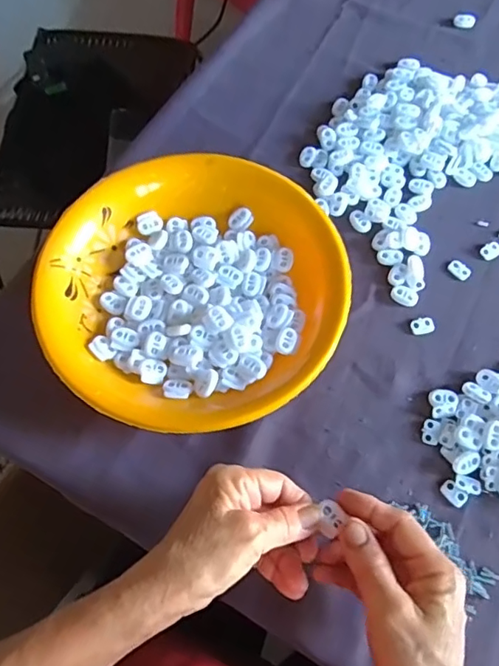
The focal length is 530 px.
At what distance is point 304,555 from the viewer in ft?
1.112

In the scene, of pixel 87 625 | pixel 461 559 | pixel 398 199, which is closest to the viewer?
pixel 87 625

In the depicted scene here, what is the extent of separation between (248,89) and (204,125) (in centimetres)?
6.7

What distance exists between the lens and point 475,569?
1.218ft

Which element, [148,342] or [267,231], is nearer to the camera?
[148,342]

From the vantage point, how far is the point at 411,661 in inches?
10.68

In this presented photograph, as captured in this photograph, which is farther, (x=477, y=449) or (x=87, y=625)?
(x=477, y=449)

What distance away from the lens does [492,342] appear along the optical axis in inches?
17.49

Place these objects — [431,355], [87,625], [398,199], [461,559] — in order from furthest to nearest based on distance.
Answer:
[398,199]
[431,355]
[461,559]
[87,625]

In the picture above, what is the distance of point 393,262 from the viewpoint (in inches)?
18.46

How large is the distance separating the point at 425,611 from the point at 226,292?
266mm

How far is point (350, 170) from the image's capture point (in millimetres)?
509

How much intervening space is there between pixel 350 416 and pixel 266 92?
1.162 feet

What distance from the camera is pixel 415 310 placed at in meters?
0.453

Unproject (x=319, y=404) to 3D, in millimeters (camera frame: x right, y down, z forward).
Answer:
(55, 56, 419)

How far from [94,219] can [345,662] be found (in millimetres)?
383

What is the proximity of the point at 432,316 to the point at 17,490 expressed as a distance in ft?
1.620

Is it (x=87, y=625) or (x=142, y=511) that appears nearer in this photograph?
(x=87, y=625)

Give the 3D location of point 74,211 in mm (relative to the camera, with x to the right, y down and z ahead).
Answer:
(-147, -102, 449)

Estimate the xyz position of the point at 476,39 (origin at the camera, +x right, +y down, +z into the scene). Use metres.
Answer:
(0.254, -0.329, 0.598)

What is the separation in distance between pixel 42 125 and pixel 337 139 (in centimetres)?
46.0

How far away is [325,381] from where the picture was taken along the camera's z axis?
1.399ft

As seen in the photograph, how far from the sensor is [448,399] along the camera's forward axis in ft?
1.369
